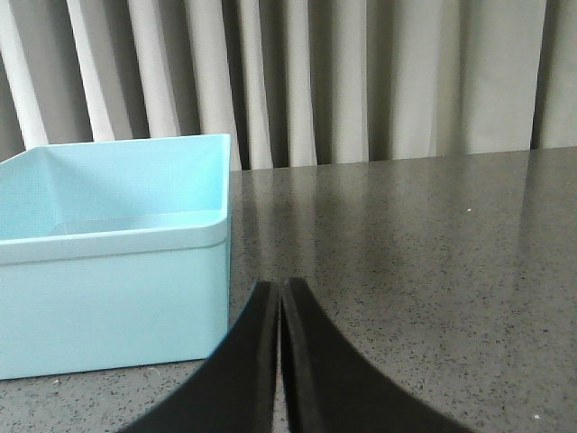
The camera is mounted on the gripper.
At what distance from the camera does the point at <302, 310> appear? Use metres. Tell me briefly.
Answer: The point at <302, 310> has a depth from the camera of 0.094 metres.
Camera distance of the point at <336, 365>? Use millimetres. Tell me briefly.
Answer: In this image, the depth of the point at <336, 365> is roughly 73 millimetres.
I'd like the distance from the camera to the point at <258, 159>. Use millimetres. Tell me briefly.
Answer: The z-distance from the camera to the point at <258, 159> is 779 millimetres.
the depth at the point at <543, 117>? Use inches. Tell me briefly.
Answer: Seen from the camera, the point at <543, 117> lies at a depth of 30.8 inches.
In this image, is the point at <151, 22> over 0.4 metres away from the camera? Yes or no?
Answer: yes
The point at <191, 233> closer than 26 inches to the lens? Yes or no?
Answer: yes
